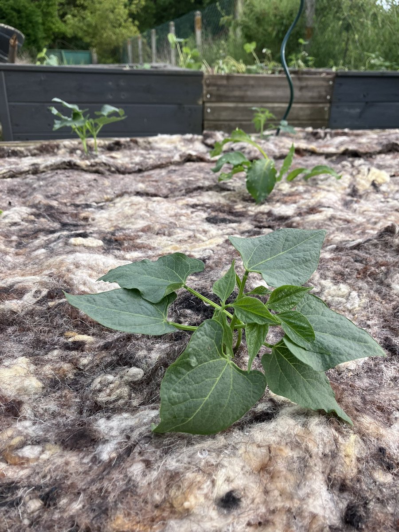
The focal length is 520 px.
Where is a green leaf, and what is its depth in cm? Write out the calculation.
Position in the image: (205, 386)
Opposite edges: (181, 431), (221, 328)
Apparent span = √((221 − 181)² + (431 − 328)²) = 110 px
Real span ≈ 7.5 cm
Depth = focal length × real span ÷ apparent span = 520 × 7.5 ÷ 110 = 35.5 cm
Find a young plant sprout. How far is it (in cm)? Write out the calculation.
Position in the image: (220, 338)
Opposite edges: (68, 300), (377, 343)
Apparent span = √((377 − 68)² + (343 − 300)²) = 312 px
Real span ≈ 22.2 cm
Depth = focal length × real span ÷ apparent span = 520 × 22.2 ÷ 312 = 37.0 cm
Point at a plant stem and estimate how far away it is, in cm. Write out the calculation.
Position in the image: (235, 316)
Opposite edges: (234, 351), (245, 269)
Apparent span = √((245 − 234)² + (351 − 269)²) = 83 px
Real span ≈ 6.2 cm
Depth = focal length × real span ÷ apparent span = 520 × 6.2 ÷ 83 = 38.8 cm
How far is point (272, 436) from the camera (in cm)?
36.3
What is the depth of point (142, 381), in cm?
40.1
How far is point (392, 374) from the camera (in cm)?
41.0
